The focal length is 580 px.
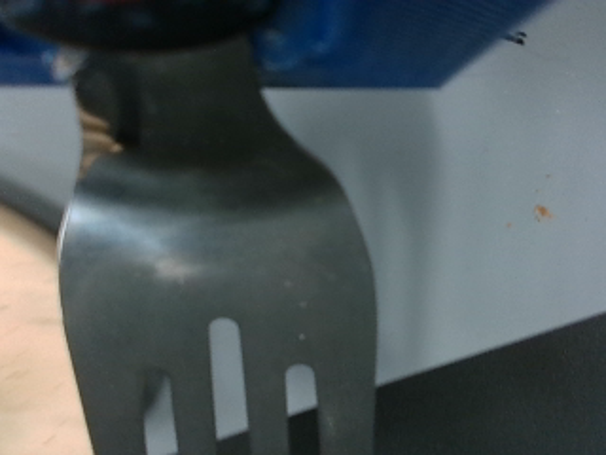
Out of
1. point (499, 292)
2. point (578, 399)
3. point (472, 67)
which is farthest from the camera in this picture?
point (578, 399)

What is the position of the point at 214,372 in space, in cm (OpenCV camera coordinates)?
(-3.0, 4.6, 18.0)

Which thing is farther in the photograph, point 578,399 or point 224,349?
point 578,399

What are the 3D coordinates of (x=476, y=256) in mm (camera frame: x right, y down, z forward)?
(46, 9, 163)

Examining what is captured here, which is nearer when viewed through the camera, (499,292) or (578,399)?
(499,292)

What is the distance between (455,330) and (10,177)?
0.130 m

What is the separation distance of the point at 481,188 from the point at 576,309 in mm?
51

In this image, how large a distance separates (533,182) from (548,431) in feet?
0.764

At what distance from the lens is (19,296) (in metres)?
0.142

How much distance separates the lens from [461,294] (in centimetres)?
16.9

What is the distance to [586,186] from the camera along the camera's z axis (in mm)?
155

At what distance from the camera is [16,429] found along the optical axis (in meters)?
0.162

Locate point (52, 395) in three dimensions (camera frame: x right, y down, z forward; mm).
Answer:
(-70, 46, 156)

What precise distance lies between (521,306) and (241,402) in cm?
9.1

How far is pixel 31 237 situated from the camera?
14.0 centimetres

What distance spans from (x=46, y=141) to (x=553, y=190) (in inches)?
5.16

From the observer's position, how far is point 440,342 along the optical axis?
0.176 metres

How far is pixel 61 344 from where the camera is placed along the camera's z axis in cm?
14.9

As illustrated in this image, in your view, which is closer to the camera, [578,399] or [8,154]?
[8,154]

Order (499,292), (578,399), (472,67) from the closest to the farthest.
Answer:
(472,67), (499,292), (578,399)

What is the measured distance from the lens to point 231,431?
0.625 feet

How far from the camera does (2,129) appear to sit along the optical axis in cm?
14.3
